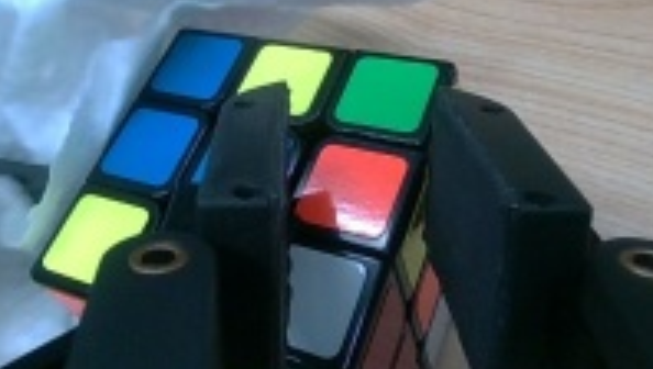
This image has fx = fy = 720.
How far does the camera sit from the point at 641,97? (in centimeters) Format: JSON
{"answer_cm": 17.4}

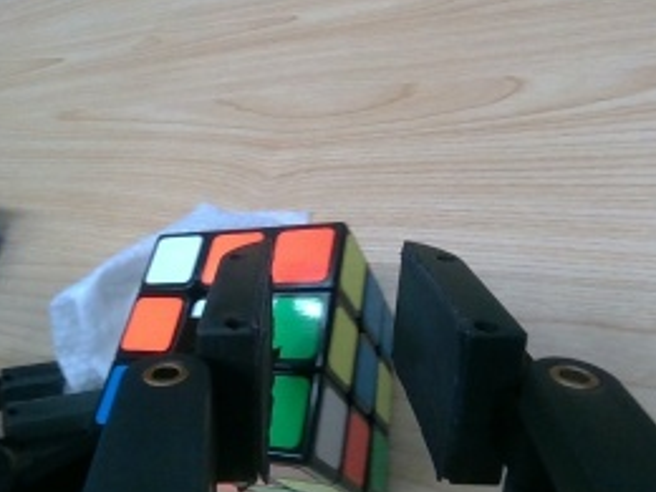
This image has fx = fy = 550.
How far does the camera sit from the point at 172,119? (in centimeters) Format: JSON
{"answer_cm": 27.7}

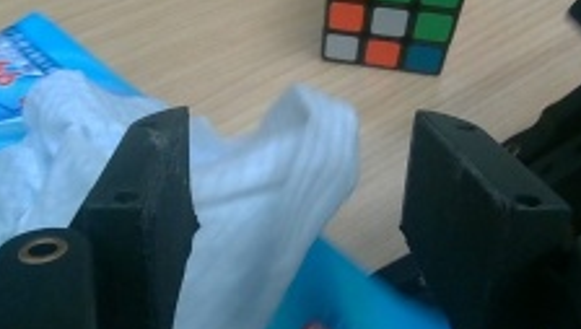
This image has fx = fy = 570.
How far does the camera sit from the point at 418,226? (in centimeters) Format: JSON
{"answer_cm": 10.3}

